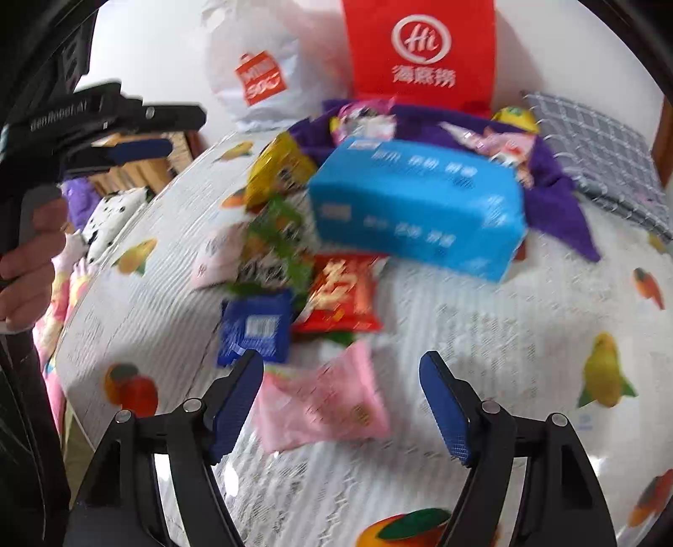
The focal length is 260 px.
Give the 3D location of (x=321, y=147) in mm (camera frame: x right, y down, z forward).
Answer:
(-27, -180, 302)

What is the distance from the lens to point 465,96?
283 mm

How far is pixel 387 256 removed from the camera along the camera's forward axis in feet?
0.609

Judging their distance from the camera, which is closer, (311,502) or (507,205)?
(311,502)

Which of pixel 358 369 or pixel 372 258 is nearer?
pixel 358 369

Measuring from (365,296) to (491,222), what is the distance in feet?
0.301

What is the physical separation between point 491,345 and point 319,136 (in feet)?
1.014

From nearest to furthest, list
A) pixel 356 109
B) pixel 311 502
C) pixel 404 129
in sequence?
pixel 311 502 → pixel 356 109 → pixel 404 129

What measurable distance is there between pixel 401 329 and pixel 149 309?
224 millimetres

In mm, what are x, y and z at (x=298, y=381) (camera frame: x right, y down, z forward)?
(-22, 49, 126)

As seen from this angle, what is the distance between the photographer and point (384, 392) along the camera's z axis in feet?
0.454

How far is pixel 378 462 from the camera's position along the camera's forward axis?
0.380 feet

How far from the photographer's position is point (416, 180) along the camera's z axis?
15.7 centimetres

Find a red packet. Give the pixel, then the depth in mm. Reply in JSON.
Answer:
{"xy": [343, 295], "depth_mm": 158}

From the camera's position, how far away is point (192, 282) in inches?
8.12

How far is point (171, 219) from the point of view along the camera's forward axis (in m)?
0.284

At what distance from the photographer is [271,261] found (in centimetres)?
16.9

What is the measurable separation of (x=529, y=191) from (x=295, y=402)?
0.823 ft

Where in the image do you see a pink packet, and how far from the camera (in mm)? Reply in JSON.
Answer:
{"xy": [324, 404], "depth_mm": 120}
